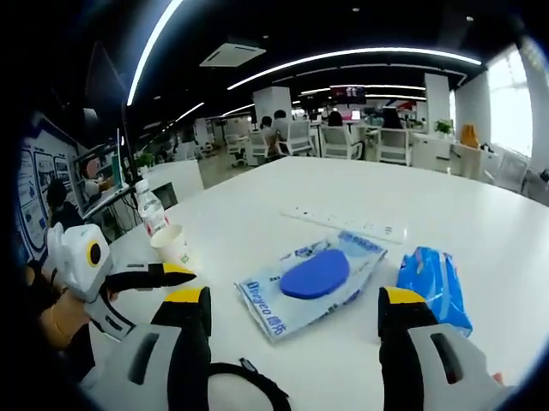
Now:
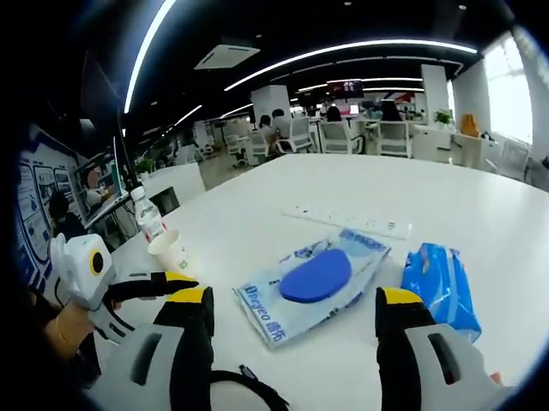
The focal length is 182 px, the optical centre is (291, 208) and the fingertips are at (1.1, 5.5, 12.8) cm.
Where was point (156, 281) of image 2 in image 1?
[154, 272]
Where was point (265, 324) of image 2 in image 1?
[266, 318]
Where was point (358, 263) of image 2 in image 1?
[356, 263]
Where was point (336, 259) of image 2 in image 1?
[335, 258]
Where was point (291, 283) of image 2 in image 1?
[291, 280]
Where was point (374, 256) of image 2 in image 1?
[371, 257]
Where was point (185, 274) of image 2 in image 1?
[185, 267]
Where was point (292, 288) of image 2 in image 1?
[292, 284]
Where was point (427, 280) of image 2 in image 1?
[421, 280]
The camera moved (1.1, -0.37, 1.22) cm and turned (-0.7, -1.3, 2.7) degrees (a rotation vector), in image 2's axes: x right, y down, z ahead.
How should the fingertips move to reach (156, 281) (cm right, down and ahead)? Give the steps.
Same point in image 1: (154, 272)
Lens distortion: too large to triangulate
Depth ≈ 17.7 cm
Right of the camera ≈ -17.8 cm
Down from the camera ≈ 9.6 cm
Offset = (right, down, depth) - fingertips = (-17.8, 9.6, 17.7) - (1.1, 5.5, 12.8) = (-18.9, 4.1, 4.9) cm
Would the fingertips close on that exact spot? no
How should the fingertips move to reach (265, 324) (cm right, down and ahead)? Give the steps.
Same point in image 1: (266, 318)
Lens distortion: too large to triangulate
Depth ≈ 17.9 cm
Right of the camera ≈ -3.0 cm
Down from the camera ≈ 13.4 cm
Offset = (right, down, depth) - fingertips = (-3.0, 13.4, 17.9) - (1.1, 5.5, 12.8) = (-4.1, 7.9, 5.1) cm
Would the fingertips close on that exact spot? no
